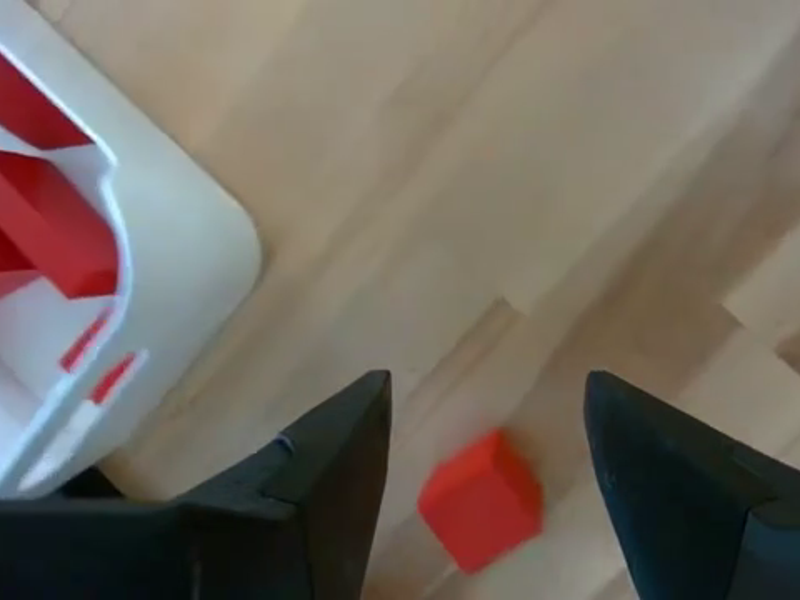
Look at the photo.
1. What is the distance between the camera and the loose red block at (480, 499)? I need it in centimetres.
17 centimetres
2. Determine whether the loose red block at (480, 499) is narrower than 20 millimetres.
no
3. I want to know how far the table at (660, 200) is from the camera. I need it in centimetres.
18 centimetres
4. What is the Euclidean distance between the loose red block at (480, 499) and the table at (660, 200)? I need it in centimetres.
12 centimetres
